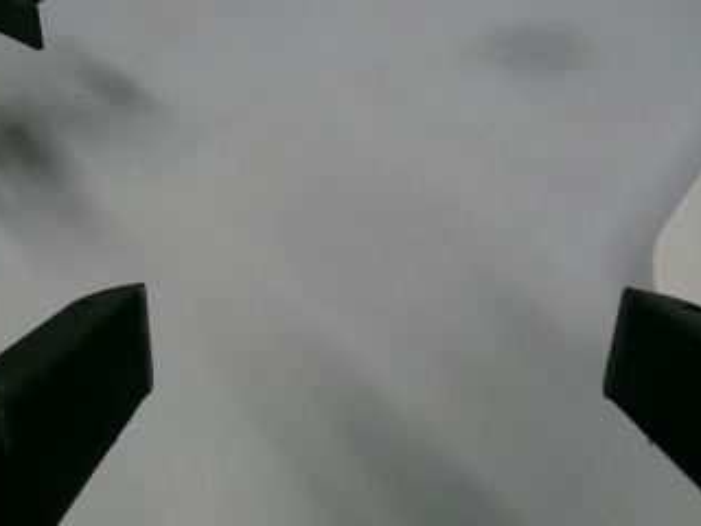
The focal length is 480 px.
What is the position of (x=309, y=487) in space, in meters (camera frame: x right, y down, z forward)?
(-0.015, 0.082, 0.173)

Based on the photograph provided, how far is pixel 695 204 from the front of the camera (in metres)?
0.180

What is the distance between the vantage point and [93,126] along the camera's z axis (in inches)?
12.70

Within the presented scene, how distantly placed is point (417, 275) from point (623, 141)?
0.127 m

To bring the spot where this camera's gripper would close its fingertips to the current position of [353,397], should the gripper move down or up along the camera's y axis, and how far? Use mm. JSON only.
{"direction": "down", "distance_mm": 47}

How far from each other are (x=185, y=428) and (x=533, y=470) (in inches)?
5.24

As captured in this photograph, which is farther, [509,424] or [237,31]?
[237,31]

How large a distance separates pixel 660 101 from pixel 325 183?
0.179 metres

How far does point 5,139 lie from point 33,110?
3.1cm

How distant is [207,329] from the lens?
21.7cm

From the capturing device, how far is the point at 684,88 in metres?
0.255

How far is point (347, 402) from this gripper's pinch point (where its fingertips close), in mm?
90

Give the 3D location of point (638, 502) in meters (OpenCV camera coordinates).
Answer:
(0.092, 0.077, 0.156)

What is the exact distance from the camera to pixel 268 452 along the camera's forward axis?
0.597 feet

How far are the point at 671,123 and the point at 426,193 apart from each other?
12.6 centimetres

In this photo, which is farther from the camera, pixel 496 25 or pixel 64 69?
pixel 64 69

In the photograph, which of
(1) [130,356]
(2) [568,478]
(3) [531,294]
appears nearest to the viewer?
(1) [130,356]

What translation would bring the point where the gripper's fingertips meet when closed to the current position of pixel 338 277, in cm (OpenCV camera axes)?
(-0.9, 0.0, 10.9)

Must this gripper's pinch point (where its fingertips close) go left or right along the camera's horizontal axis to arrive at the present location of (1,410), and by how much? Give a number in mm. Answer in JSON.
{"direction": "left", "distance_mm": 41}

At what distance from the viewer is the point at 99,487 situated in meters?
0.183

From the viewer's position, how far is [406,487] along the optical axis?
0.552 ft

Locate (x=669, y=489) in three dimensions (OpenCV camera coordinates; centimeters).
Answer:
(10.2, 7.3, 15.7)

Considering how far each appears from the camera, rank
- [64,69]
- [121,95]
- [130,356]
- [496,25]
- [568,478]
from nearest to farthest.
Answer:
1. [130,356]
2. [568,478]
3. [496,25]
4. [121,95]
5. [64,69]

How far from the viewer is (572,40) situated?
29.2cm

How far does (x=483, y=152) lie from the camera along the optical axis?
25.2 cm

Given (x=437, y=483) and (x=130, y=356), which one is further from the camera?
(x=437, y=483)

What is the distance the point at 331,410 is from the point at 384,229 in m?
0.091
